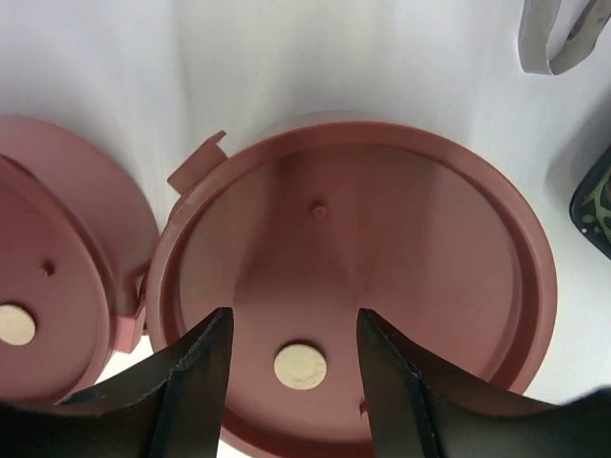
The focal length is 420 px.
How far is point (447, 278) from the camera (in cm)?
14.7
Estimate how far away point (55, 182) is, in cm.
17.5
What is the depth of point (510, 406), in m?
0.065
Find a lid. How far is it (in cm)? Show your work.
Pixel: (329, 221)
Endpoints: (147, 298), (555, 298)
Apparent size = 555 - 147 = 408 px
Physical size ≈ 14.3 cm
Depth = focal length · physical size / apparent size = 420 · 14.3 / 408 = 14.7 cm
